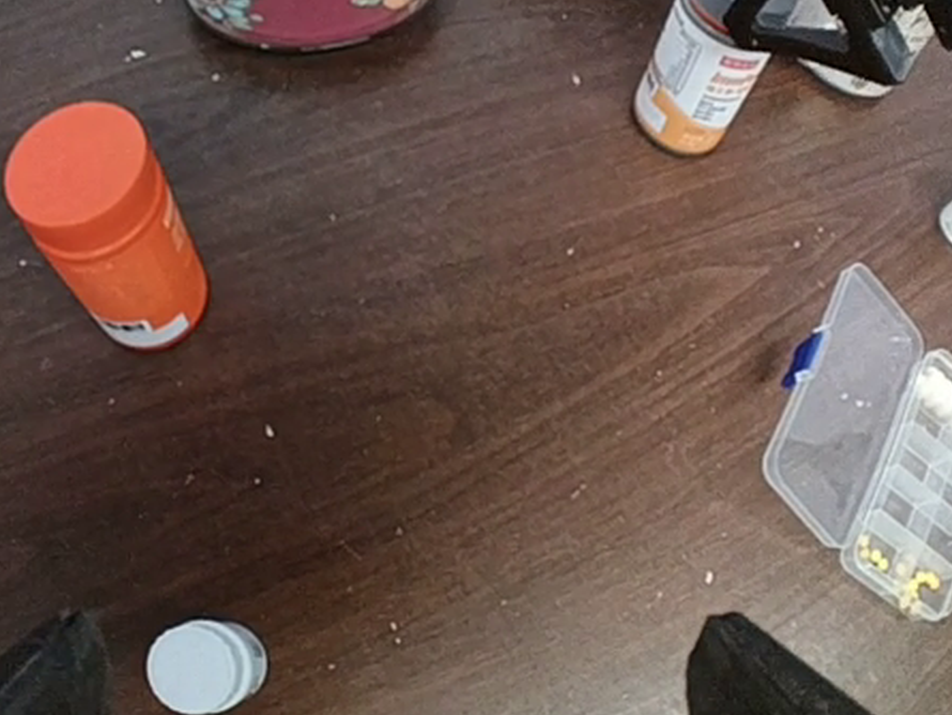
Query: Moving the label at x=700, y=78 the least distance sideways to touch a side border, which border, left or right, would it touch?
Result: right
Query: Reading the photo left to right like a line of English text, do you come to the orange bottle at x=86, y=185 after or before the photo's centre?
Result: before
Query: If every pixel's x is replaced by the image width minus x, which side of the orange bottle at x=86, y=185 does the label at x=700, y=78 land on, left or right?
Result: left
